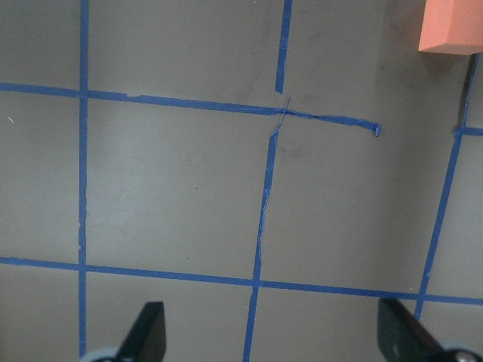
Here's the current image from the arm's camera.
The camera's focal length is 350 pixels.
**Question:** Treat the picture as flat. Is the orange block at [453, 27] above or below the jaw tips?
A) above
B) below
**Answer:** A)

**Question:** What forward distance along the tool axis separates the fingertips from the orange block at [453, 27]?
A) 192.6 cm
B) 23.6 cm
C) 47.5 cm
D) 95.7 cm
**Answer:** B)

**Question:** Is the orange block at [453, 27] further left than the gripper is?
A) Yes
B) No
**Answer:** B)

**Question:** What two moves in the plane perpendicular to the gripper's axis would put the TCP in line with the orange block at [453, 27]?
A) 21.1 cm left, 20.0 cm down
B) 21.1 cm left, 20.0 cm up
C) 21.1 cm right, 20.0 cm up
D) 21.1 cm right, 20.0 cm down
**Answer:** C)

